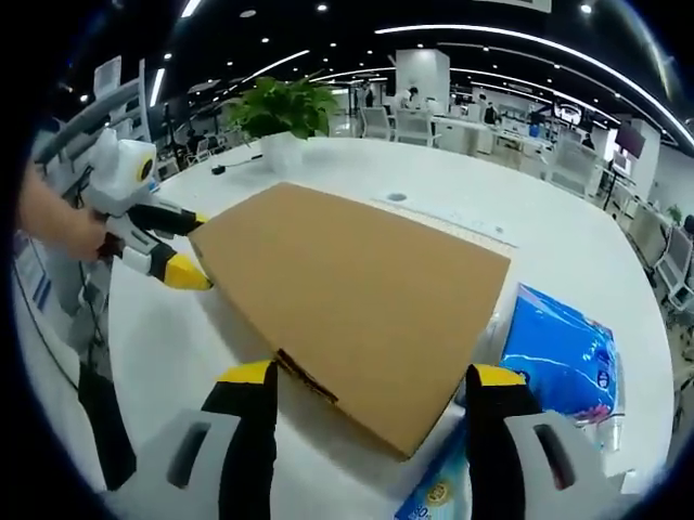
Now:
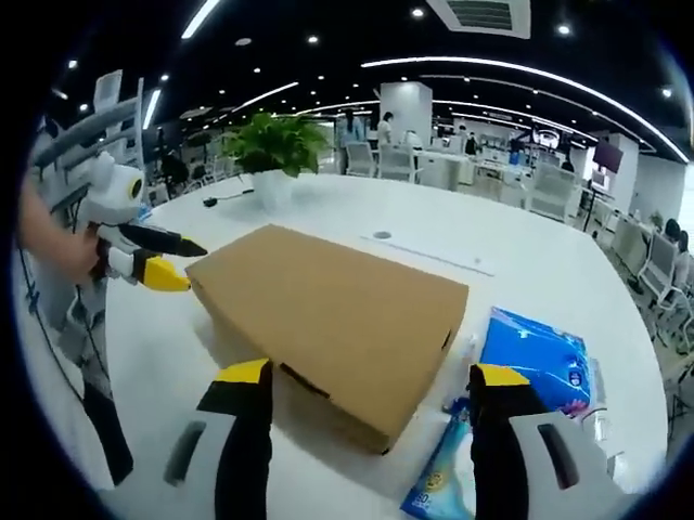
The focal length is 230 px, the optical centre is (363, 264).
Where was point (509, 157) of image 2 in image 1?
[529, 129]
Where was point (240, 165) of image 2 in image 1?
[246, 130]
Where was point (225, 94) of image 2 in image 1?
[233, 66]
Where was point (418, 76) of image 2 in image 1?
[435, 43]
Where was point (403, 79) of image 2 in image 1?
[420, 46]
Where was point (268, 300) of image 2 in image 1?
[258, 269]
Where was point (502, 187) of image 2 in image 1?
[522, 159]
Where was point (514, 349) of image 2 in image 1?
[542, 337]
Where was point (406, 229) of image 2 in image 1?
[423, 192]
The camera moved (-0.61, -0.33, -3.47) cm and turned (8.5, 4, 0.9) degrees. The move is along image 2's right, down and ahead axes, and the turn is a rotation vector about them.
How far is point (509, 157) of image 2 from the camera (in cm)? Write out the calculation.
Same point in image 1: (529, 129)
Lens distortion: too large to triangulate
Depth ≈ 407.7 cm
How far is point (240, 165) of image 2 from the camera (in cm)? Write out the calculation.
Same point in image 1: (246, 130)
Lens distortion: too large to triangulate
Depth ≈ 62.7 cm
